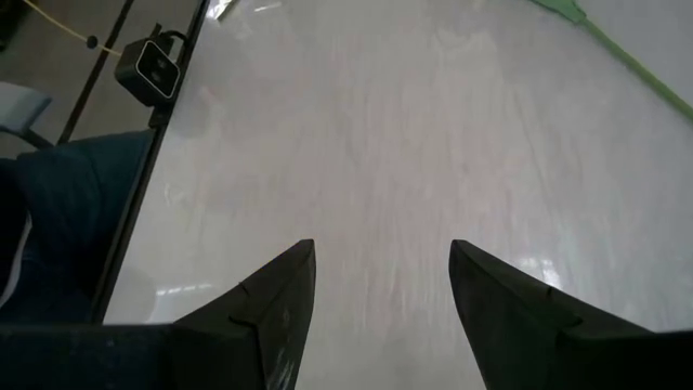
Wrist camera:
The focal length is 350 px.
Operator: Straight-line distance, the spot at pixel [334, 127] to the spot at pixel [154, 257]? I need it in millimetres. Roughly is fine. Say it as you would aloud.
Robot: One hundred seventy-nine millimetres
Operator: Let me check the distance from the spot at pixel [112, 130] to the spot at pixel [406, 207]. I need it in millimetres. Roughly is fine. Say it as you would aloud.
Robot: Two thousand three millimetres
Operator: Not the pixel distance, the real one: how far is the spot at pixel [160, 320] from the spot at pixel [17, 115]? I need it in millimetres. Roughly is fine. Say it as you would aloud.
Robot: Six hundred fourteen millimetres
